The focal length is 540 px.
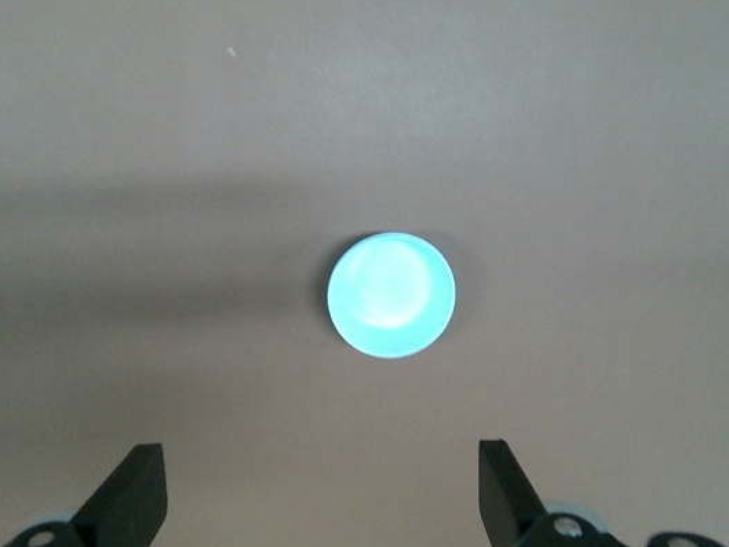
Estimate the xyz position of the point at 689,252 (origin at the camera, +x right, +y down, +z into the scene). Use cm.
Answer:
(33.9, -2.2, 55.6)

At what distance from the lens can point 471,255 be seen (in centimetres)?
53.6

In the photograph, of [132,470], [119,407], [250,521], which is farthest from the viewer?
[250,521]

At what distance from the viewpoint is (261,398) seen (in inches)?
21.65

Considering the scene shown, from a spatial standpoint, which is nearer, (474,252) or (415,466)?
(474,252)

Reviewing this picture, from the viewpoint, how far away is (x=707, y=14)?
499 millimetres

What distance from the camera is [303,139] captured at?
1.617 ft

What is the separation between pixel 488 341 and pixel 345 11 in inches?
13.78

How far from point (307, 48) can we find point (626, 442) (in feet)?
1.770

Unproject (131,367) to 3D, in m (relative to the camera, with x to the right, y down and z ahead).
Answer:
(-0.232, 0.093, 0.529)

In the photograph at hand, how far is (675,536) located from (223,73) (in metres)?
0.474

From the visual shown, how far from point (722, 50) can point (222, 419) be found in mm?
615

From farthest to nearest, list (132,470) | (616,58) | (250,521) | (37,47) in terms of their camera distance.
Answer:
(250,521) > (616,58) > (37,47) > (132,470)

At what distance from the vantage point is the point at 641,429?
1.975ft

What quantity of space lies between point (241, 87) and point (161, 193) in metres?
0.123

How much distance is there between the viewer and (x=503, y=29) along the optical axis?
486mm

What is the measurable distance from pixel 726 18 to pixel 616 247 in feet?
0.781

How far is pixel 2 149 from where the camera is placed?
1.542 ft

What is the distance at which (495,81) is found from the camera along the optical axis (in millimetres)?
497

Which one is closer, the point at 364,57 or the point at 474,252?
the point at 364,57

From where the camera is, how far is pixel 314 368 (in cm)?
54.8

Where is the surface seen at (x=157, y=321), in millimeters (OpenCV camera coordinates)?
(-203, 47, 521)

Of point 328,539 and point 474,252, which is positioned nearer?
point 474,252
